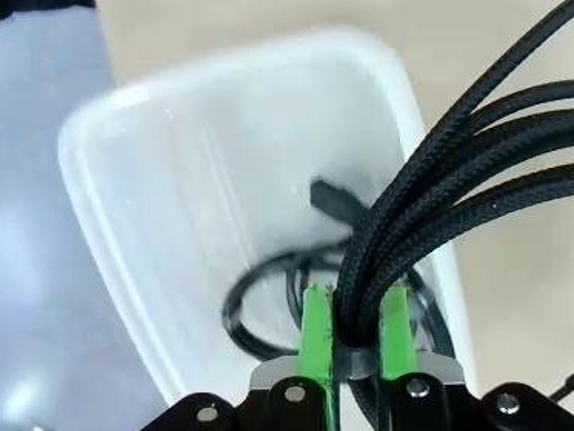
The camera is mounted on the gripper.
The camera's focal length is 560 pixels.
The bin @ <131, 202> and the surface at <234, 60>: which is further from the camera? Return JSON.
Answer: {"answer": "bin @ <131, 202>"}
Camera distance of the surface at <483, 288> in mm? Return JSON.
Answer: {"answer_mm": 414}
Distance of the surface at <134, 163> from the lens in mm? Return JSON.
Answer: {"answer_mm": 370}
